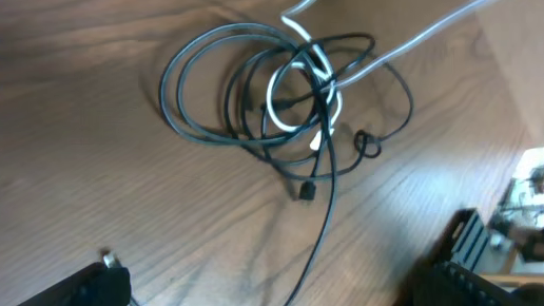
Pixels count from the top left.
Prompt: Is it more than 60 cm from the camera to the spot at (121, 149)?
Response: No

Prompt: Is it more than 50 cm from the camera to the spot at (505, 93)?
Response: Yes

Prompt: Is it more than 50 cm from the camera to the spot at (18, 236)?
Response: No

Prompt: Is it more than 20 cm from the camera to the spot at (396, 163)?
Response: Yes

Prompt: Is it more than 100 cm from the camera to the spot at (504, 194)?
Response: No

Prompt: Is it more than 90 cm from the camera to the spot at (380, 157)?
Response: No

